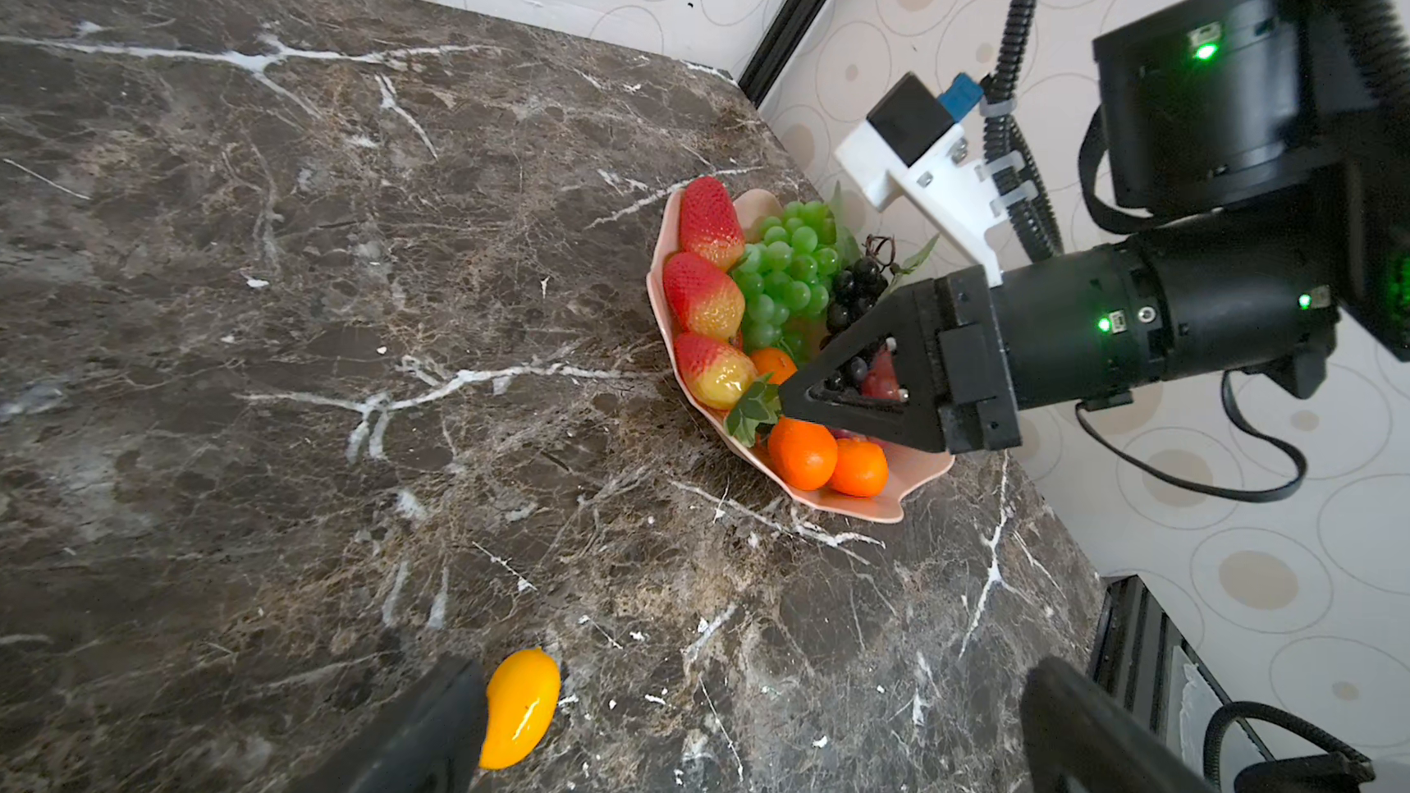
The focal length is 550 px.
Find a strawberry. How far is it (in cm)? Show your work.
Position in the image: (702, 291)
Opposite edges: (685, 328), (716, 267)
Size in pixels = √((716 - 685)² + (328 - 267)²) = 68 px
Actual size ≈ 4.1 cm
Distance = focal length · actual size / size in pixels = 550 · 4.1 / 68 = 33.2 cm
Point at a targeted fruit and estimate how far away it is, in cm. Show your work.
Position in the image: (718, 370)
Opposite edges: (689, 390), (728, 344)
Size in pixels = √((728 - 689)² + (390 - 344)²) = 60 px
Actual size ≈ 3.1 cm
Distance = focal length · actual size / size in pixels = 550 · 3.1 / 60 = 28.4 cm
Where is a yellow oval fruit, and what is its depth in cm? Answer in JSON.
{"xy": [526, 681], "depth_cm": 21.4}
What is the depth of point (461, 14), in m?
0.449
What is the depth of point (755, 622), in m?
0.309
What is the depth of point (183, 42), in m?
0.296
